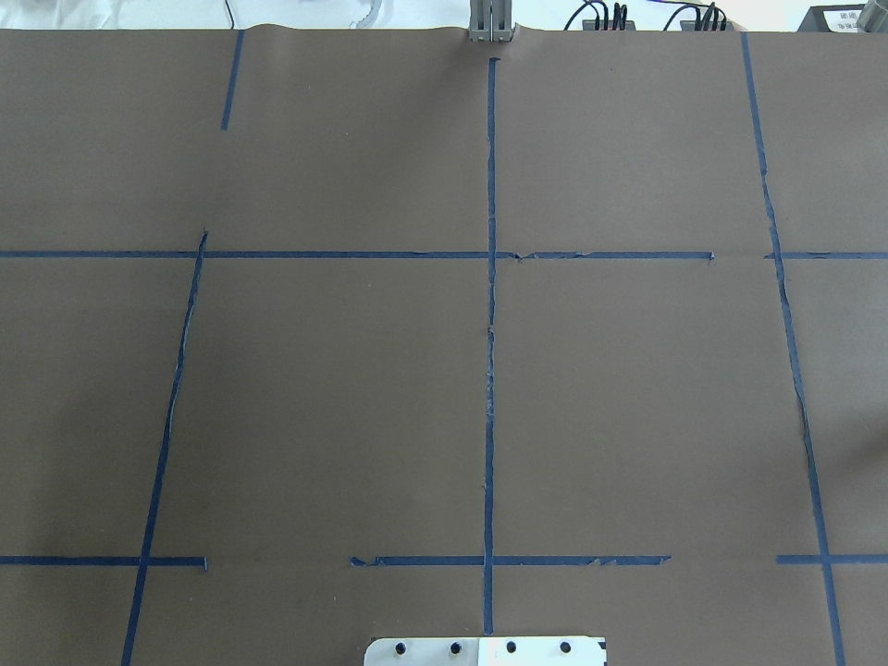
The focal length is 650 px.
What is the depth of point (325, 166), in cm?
94.2
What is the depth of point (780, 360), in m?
0.85
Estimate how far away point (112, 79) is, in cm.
99.8
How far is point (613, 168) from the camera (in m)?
0.95
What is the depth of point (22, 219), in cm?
91.1
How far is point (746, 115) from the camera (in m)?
0.98
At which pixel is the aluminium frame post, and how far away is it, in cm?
(489, 20), 99.0 cm
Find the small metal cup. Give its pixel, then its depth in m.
(878, 16), 1.076 m
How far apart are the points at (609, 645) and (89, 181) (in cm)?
93.9
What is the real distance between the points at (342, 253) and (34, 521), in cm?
48.7
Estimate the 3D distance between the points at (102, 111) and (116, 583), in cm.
68.6
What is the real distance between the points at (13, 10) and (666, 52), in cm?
114.6
